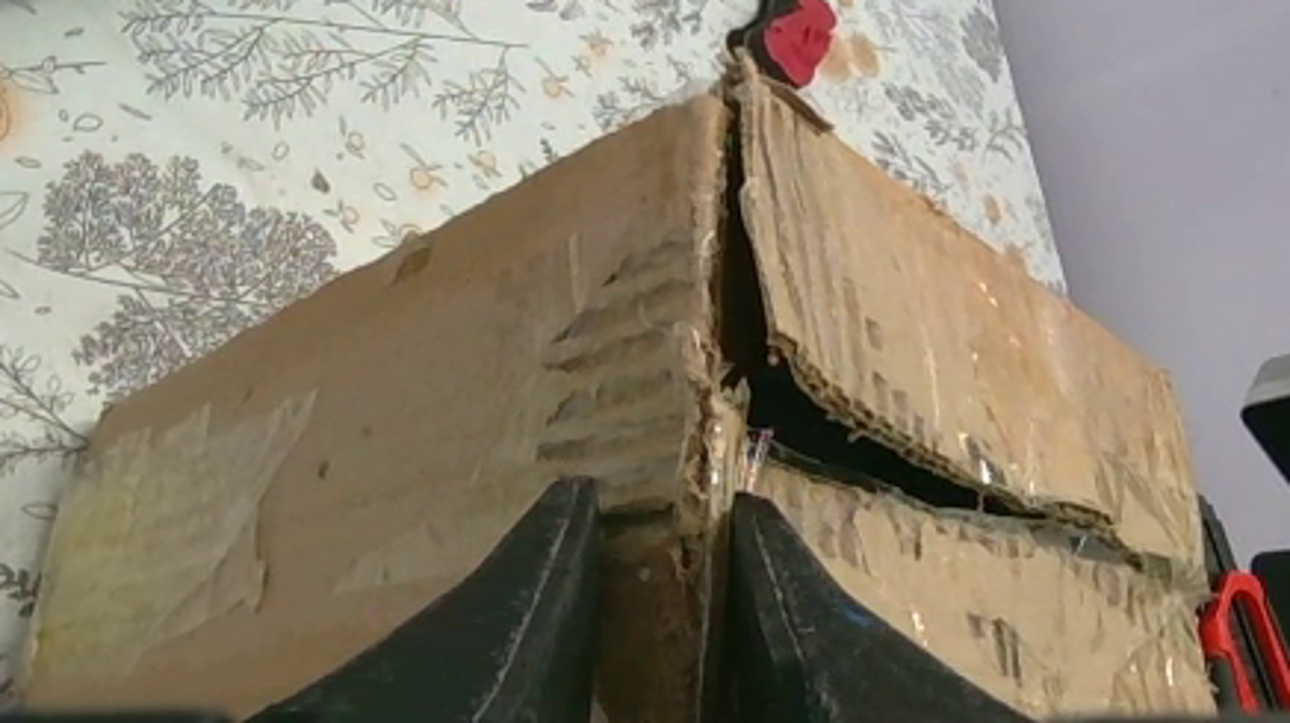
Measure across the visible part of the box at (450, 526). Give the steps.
Physical size ≈ 25.3 cm
Edges: (35, 637), (1125, 348)
Apparent size = sqrt((1125 - 35)^2 + (637 - 348)^2) = 1128 px
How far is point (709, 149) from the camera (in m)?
0.160
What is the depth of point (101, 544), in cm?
25.6
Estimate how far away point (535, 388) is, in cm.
16.2
